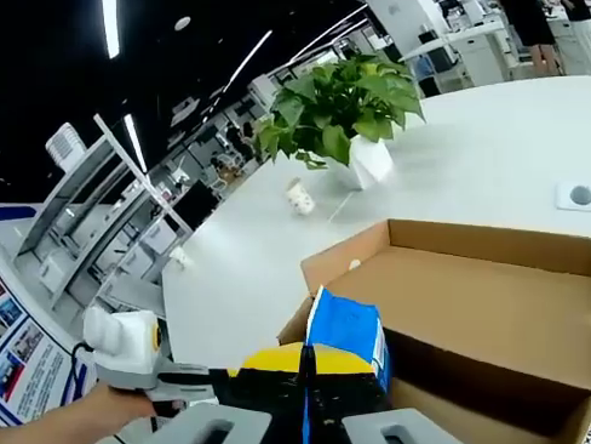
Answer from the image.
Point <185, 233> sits 2.01 metres from the camera.
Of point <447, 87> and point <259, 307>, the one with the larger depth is point <447, 87>.
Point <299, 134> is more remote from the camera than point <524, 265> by 0.33 metres.
